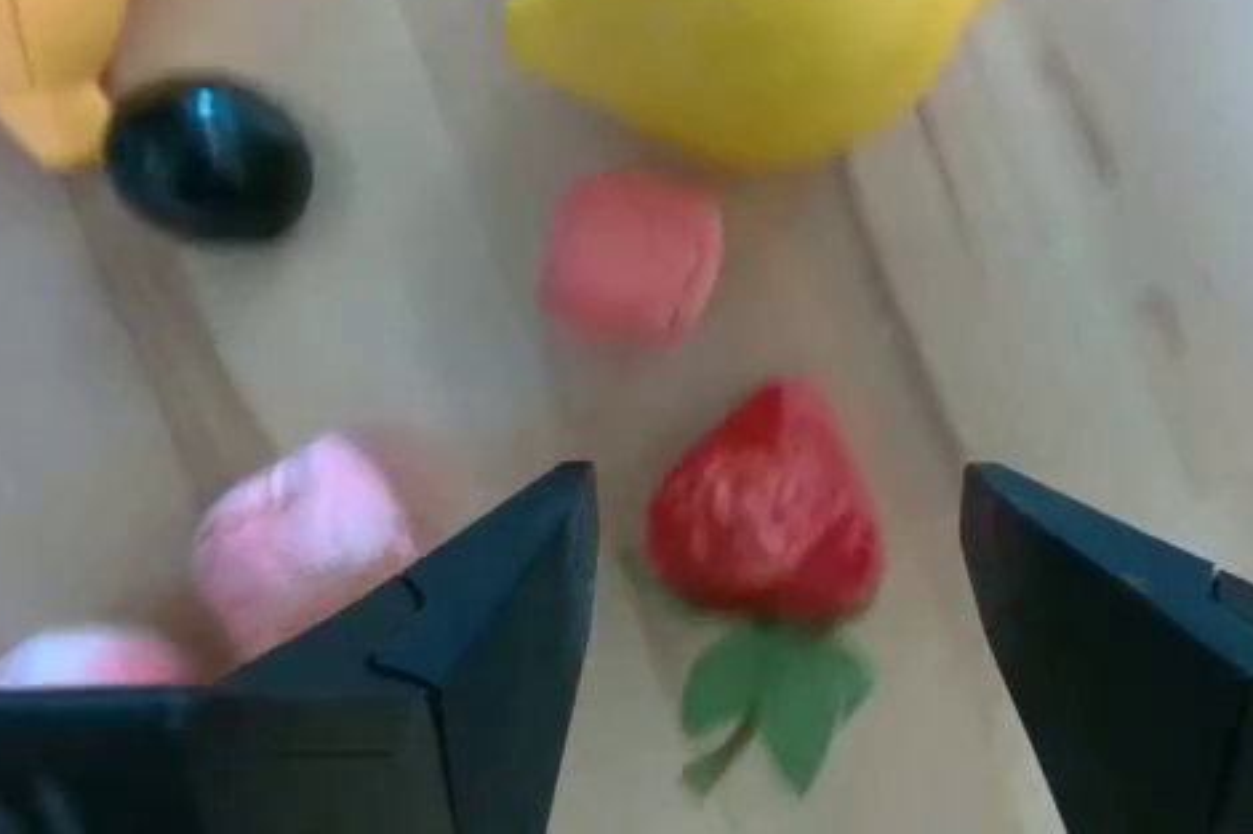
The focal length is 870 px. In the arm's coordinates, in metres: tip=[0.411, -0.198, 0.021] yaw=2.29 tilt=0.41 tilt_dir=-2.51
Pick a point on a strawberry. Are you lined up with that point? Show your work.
Strawberry: at (763, 528)
Spot straight below the gripper: (805, 497)
Error right in the picture: about -0.005 m
Error up in the picture: about -0.003 m
Picture right, in the arm's axes = (cos(yaw), sin(yaw)) = (cos(2.29), sin(2.29)) = (-0.659, 0.752)
Picture up, in the arm's axes = (-sin(yaw), cos(yaw)) = (-0.752, -0.659)
Move = error right * picture right + error up * picture up = -0.005 * (-0.659, 0.752) + (-0.003) * (-0.752, -0.659) = (0.006, -0.002) m
Target = tip + move = (0.411, -0.198) + (0.006, -0.002) = (0.417, -0.200) m
Length of the move = sqrt(0.006^2 + (-0.002)^2) = 0.006 m
Lined up (within 0.02 m)? 0.006 < 0.02, so yes
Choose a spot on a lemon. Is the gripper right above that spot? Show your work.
Lemon: at (745, 6)
Spot straight below the gripper: (805, 497)
Error right in the picture: about -0.008 m
Error up in the picture: about 0.058 m
Picture right, in the arm's axes = (cos(yaw), sin(yaw)) = (cos(2.29), sin(2.29)) = (-0.659, 0.752)
Picture up, in the arm's axes = (-sin(yaw), cos(yaw)) = (-0.752, -0.659)
Move = error right * picture right + error up * picture up = -0.008 * (-0.659, 0.752) + 0.058 * (-0.752, -0.659) = (-0.038, -0.044) m
Target = tip + move = (0.411, -0.198) + (-0.038, -0.044) = (0.373, -0.242) m
Length of the move = sqrt((-0.038)^2 + (-0.044)^2) = 0.058 m
Lined up (within 0.02 m)? 0.058 >= 0.02, so no
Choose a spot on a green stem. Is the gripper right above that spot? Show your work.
Green stem: at (710, 766)
Spot straight below the gripper: (805, 497)
Error right in the picture: about -0.011 m
Error up in the picture: about -0.043 m
Picture right, in the arm's axes = (cos(yaw), sin(yaw)) = (cos(2.29), sin(2.29)) = (-0.659, 0.752)
Picture up, in the arm's axes = (-sin(yaw), cos(yaw)) = (-0.752, -0.659)
Move = error right * picture right + error up * picture up = -0.011 * (-0.659, 0.752) + (-0.043) * (-0.752, -0.659) = (0.040, 0.020) m
Target = tip + move = (0.411, -0.198) + (0.040, 0.020) = (0.451, -0.178) m
Length of the move = sqrt(0.040^2 + 0.020^2) = 0.045 m
Lined up (within 0.02 m)? 0.045 >= 0.02, so no
